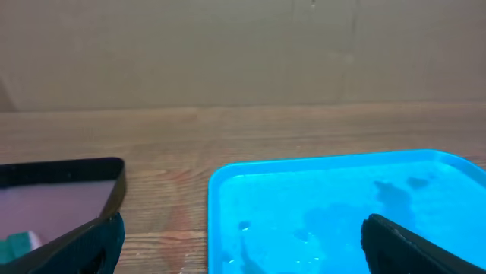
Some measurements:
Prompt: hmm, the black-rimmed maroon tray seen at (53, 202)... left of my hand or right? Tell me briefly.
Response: left

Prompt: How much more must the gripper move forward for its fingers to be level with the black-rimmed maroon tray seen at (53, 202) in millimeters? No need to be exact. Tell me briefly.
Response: 182 millimetres more.

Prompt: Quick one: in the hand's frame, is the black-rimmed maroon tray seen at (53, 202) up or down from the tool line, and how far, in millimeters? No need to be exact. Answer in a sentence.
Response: You'd move 146 millimetres down.

